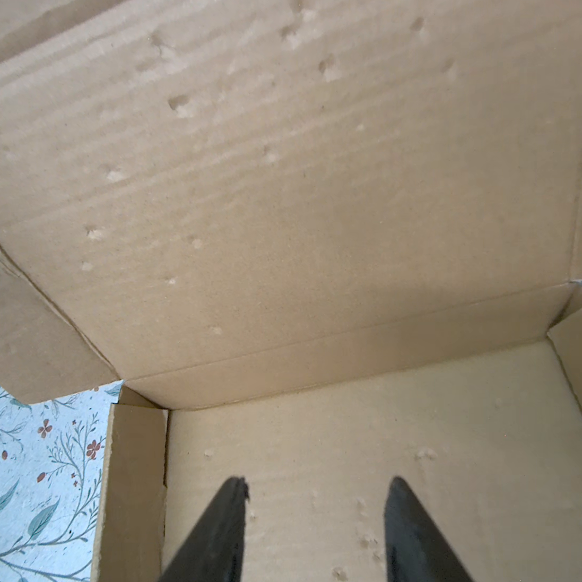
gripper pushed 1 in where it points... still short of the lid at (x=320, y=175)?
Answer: yes
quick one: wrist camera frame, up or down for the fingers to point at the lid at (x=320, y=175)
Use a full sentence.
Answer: In my own camera frame, to point at the lid at (x=320, y=175) I have to go up.
